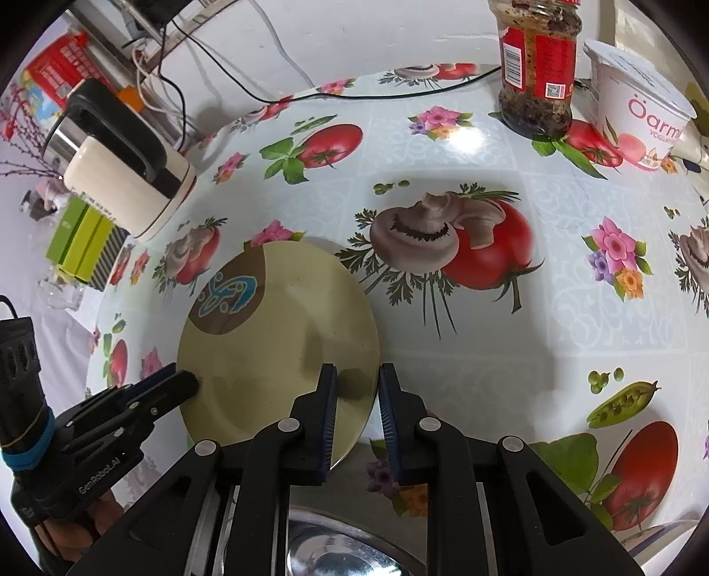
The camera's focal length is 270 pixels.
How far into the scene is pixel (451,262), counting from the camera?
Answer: 14.4 centimetres
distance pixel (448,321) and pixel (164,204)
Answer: 36.0 centimetres
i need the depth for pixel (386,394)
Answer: 9.8 centimetres
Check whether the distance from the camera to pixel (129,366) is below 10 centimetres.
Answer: No
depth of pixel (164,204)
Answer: 28.0 centimetres
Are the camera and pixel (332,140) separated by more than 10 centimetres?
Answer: Yes
